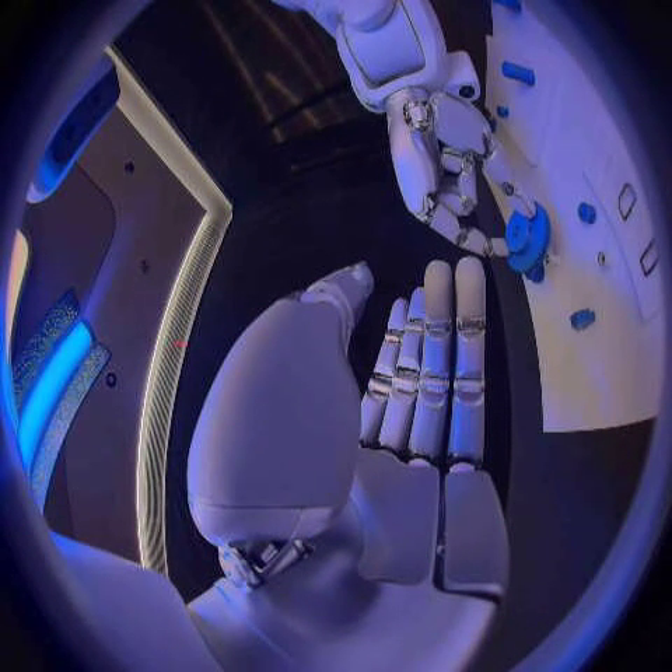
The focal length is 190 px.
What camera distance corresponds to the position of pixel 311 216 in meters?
0.998

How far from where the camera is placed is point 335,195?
0.988 metres

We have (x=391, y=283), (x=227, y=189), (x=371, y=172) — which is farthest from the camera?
(x=227, y=189)

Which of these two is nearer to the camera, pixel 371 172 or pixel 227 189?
pixel 371 172

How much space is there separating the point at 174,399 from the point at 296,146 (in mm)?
1696

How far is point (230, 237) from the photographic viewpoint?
132.2 cm

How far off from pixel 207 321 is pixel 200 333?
8.9cm

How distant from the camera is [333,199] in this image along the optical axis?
97.9 cm

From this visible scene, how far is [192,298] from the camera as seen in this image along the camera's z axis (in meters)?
1.154

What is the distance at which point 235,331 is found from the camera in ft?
3.072

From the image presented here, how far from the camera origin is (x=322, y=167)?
1.145m

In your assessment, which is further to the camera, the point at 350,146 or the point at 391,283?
the point at 350,146

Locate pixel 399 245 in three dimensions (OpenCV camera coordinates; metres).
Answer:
(0.257, -0.301, 0.741)

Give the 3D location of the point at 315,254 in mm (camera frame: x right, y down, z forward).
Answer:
(-111, -317, 891)

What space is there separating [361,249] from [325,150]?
2.802 feet

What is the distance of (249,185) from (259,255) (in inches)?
31.41

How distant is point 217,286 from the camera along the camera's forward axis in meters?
1.155

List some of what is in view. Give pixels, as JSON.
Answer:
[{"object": "gear", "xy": [527, 235]}]
